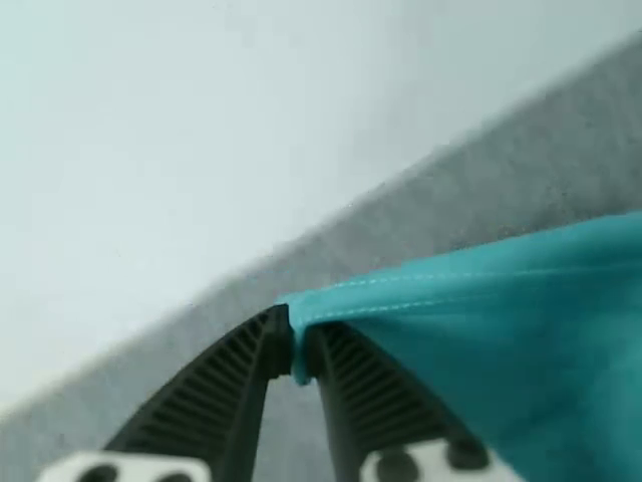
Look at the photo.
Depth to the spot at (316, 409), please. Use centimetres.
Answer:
29.1 cm
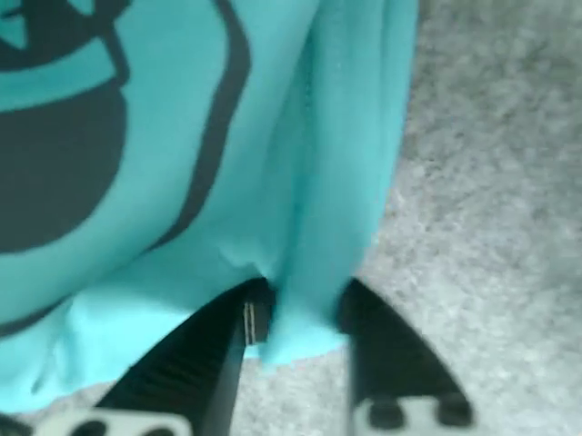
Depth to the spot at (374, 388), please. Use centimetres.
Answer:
8.2 cm
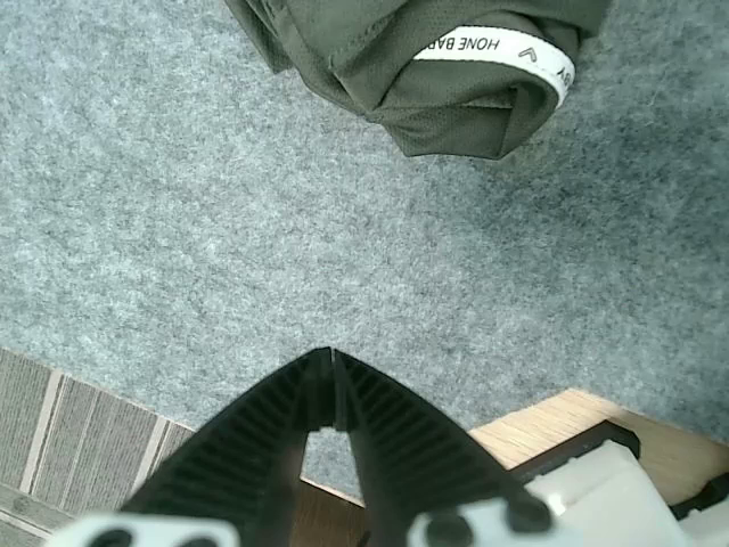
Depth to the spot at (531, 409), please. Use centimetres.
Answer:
21.5 cm
